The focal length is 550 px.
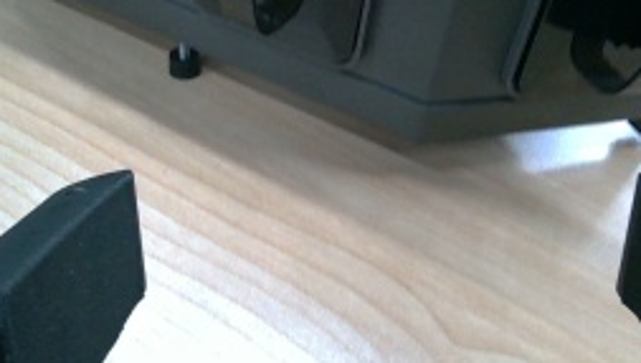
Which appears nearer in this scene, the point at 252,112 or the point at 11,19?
the point at 252,112

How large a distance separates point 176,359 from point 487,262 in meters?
0.121

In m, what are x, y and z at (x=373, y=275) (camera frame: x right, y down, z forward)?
(0.020, 0.035, 0.208)

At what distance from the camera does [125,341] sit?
0.590ft

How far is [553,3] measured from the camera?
185 mm

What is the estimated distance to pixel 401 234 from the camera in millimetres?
222

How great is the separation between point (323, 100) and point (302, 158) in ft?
0.090

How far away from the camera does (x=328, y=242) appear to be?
216mm

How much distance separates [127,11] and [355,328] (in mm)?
189

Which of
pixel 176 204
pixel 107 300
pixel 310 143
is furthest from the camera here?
pixel 310 143

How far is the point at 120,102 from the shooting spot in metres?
0.260

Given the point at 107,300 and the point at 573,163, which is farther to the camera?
the point at 573,163

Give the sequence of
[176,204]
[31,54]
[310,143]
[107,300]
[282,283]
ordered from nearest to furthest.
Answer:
[107,300] → [282,283] → [176,204] → [310,143] → [31,54]

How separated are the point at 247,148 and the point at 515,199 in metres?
0.121

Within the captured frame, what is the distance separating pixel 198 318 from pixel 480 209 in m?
0.124

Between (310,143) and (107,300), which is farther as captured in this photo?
(310,143)

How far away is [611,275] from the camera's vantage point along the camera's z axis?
0.218 m

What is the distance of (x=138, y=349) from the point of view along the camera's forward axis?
0.179 m

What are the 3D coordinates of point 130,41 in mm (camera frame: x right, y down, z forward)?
(-102, -75, 294)

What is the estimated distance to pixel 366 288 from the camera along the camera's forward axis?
0.204 m

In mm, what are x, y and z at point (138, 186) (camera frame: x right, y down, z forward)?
(-73, 2, 222)

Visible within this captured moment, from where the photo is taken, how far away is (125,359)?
0.579ft

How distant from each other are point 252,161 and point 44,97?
0.105 m
